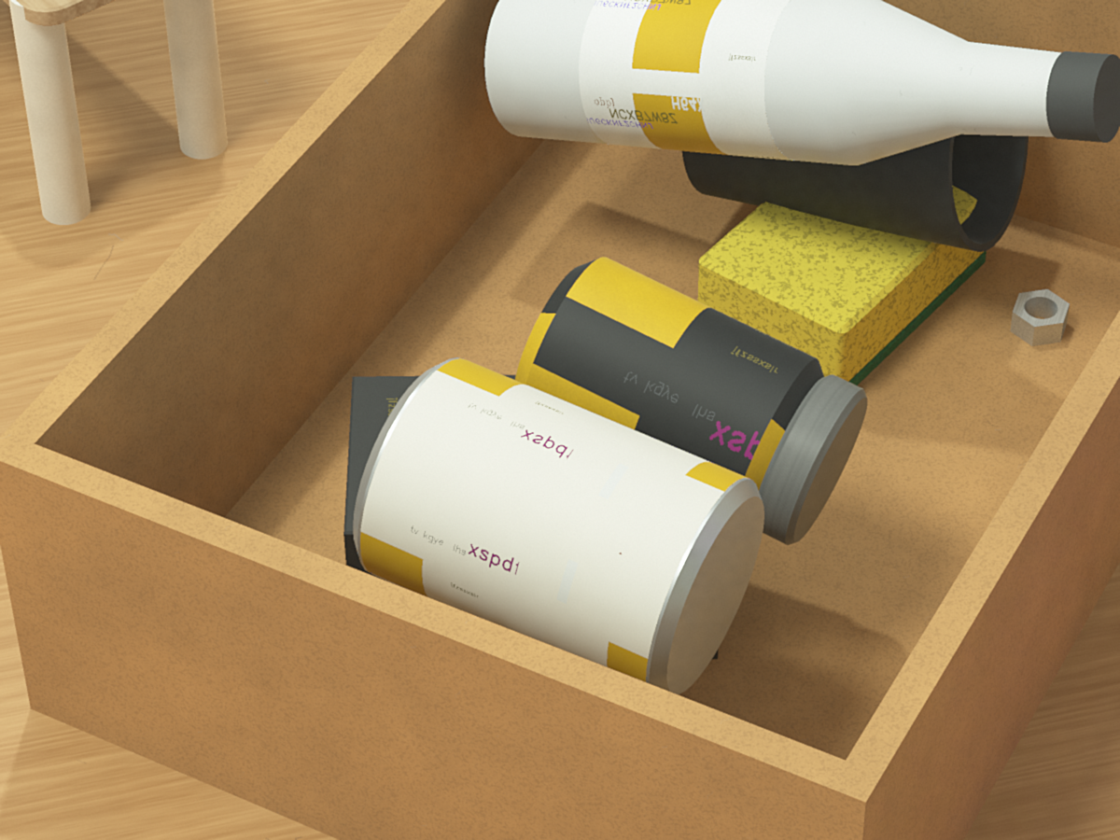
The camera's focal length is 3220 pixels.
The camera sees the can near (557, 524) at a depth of 38.1 in.
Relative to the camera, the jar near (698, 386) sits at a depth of 40.6 in.
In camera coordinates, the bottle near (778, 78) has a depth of 44.2 in.
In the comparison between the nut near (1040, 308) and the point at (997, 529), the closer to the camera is the point at (997, 529).
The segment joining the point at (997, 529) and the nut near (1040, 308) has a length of 10.1 in.
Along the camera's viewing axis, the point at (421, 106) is 46.6 in out.
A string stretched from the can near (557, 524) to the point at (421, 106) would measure 10.4 in.
